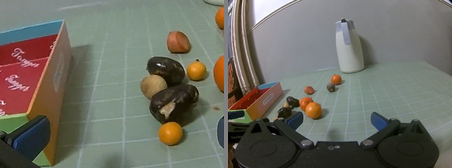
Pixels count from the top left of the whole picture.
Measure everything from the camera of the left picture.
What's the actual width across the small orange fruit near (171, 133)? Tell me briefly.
Edge to edge, the small orange fruit near (171, 133) spans 2.0 centimeters.

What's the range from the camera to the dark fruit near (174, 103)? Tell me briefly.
The distance from the camera to the dark fruit near (174, 103) is 20.8 centimeters.

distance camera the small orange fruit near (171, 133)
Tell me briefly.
The small orange fruit near (171, 133) is at a depth of 19.6 centimeters.

